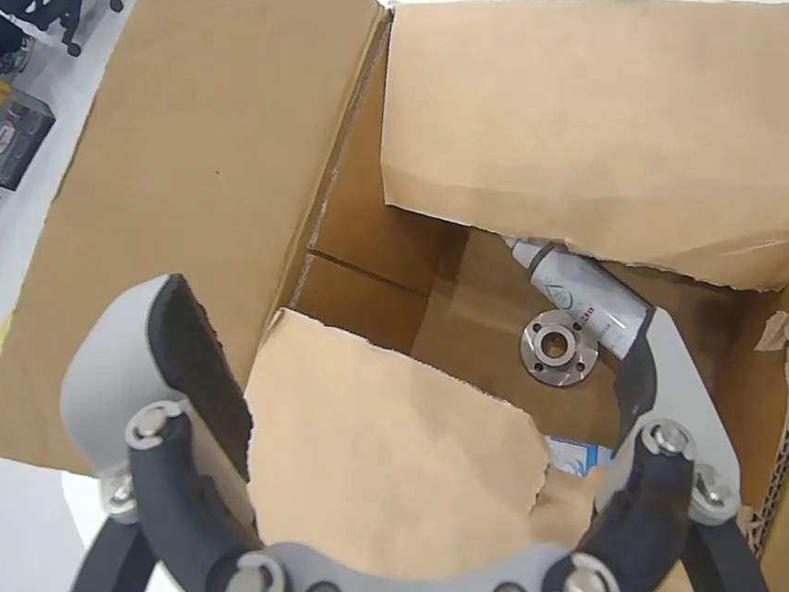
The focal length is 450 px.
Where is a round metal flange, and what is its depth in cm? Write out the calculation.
Location: (559, 353)
Opposite edges: (529, 322), (584, 377)
Size in the image = sqrt((584 - 529)^2 + (377 - 322)^2) = 78 px
True size: about 5.5 cm
Distance from the camera = focal length * true size / size in the image = 450 * 5.5 / 78 = 31.7 cm
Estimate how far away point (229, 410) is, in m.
0.103
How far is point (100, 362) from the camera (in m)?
0.083
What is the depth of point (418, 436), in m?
0.194
